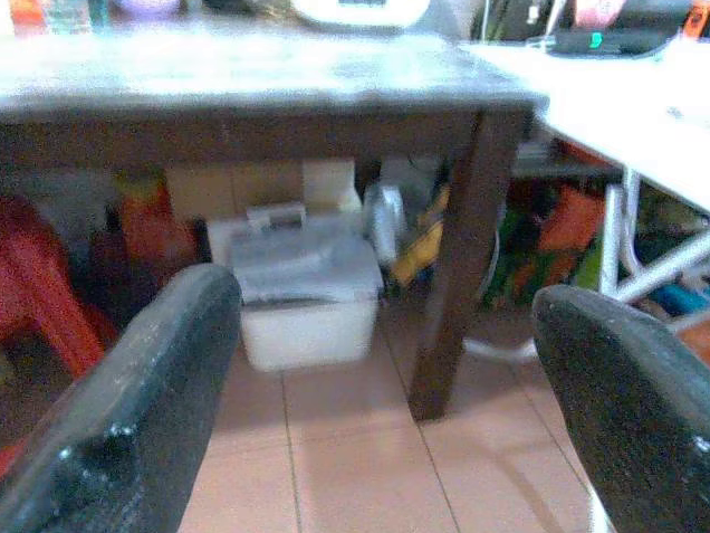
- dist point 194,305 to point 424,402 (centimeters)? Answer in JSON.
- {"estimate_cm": 91.1}
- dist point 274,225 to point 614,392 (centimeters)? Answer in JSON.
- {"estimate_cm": 100.0}
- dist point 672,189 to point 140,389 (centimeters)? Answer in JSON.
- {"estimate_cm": 49.1}
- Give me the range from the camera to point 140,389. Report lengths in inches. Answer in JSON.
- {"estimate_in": 2.4}
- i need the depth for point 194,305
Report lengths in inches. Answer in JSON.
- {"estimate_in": 3.1}
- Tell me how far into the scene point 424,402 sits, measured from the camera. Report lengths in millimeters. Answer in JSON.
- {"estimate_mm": 931}
